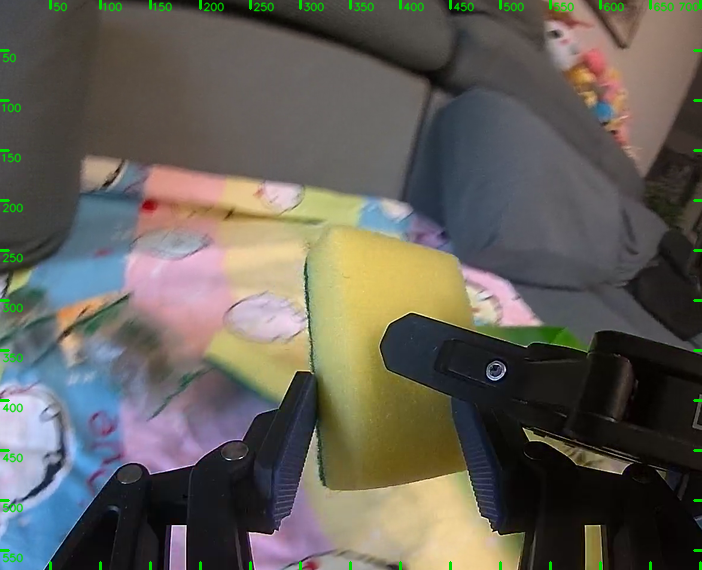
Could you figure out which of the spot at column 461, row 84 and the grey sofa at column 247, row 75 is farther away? The spot at column 461, row 84.
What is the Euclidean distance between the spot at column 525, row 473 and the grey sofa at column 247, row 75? Roughly 0.586 m.
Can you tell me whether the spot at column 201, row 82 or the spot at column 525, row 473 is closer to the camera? The spot at column 525, row 473.
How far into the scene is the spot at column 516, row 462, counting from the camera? Roughly 0.066 m.
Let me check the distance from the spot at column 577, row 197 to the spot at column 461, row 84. Roughly 0.358 m.
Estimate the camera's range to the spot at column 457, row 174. Roughly 0.617 m.
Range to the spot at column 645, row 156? Roughly 1.515 m.
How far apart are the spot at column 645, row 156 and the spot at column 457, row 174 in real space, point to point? Roughly 1.811 m.
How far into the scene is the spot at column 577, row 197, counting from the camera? Roughly 0.695 m.
